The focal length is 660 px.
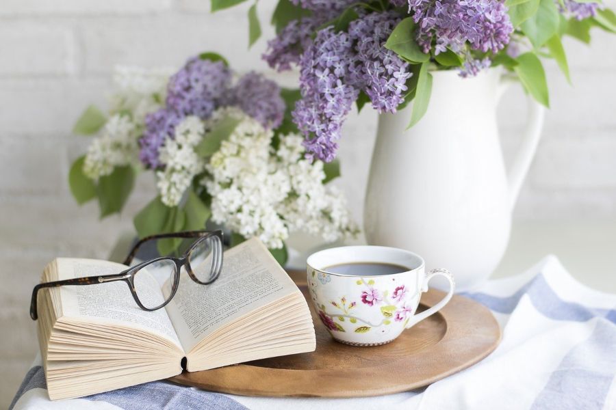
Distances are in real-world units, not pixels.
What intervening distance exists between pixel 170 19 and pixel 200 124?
1.48 ft

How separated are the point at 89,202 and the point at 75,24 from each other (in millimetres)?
330

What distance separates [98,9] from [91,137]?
0.23 m

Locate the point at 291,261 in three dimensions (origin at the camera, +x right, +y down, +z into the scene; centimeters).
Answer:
(-2, 8, 94)

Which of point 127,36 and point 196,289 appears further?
point 127,36

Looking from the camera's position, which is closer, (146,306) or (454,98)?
(146,306)

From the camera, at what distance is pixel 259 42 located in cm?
121

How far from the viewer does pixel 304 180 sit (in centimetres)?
80

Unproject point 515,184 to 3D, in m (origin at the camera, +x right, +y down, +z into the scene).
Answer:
(0.26, -0.03, 0.83)

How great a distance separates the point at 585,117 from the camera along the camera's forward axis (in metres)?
1.23

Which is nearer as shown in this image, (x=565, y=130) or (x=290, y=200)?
(x=290, y=200)

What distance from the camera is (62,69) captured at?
4.00 feet

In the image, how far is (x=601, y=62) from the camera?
1207 mm

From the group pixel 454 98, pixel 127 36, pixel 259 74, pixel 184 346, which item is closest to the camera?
pixel 184 346

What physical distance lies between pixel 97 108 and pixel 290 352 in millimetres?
762

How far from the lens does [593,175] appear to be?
1243mm

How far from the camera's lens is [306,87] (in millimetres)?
632

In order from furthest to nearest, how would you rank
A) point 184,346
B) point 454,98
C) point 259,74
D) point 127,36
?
point 127,36 → point 259,74 → point 454,98 → point 184,346

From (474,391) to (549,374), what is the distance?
0.08 meters

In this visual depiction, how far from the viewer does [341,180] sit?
1260 millimetres

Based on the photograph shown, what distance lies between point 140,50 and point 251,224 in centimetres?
60

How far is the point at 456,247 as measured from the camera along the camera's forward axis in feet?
2.46

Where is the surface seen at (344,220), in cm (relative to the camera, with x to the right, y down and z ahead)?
(4, 2, 82)
